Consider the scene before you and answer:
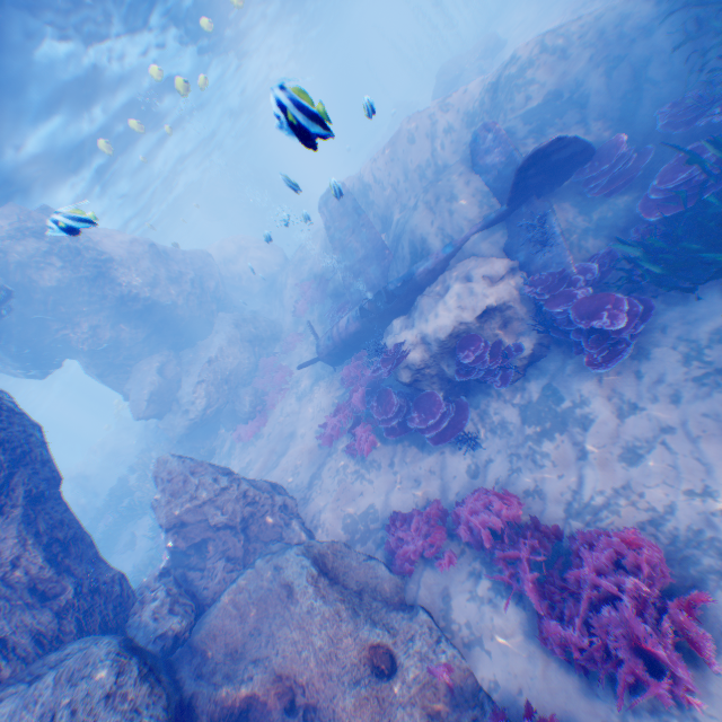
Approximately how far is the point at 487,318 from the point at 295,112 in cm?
736

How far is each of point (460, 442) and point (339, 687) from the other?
5.34 m

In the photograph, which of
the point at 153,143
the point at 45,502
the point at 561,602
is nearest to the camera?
the point at 561,602

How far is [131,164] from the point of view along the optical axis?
2233 centimetres

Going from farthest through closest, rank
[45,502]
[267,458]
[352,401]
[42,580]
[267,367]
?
[267,367] → [267,458] → [352,401] → [45,502] → [42,580]

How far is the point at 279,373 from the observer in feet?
58.9

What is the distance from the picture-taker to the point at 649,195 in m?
7.41

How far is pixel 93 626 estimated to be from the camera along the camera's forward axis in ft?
19.9

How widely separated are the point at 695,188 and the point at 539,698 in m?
9.03

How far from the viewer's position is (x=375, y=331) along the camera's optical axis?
12805 millimetres

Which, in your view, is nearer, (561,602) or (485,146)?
(561,602)

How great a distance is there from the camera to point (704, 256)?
20.4 ft

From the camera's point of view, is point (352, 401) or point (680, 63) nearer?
point (680, 63)

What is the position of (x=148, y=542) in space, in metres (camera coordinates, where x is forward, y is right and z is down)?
(17.69, -10.42, 8.87)

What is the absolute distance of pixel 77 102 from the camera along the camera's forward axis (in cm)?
1381

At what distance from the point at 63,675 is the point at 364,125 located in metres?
91.5

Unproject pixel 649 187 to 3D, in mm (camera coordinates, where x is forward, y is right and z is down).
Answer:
(7516, 6001, -3605)

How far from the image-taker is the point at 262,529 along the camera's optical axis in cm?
985

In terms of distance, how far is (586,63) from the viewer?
9.09 m

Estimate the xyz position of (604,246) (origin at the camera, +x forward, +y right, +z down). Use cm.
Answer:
(832, 560, -264)

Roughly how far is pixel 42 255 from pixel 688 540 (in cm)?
2085

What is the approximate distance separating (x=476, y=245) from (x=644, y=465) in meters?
6.29
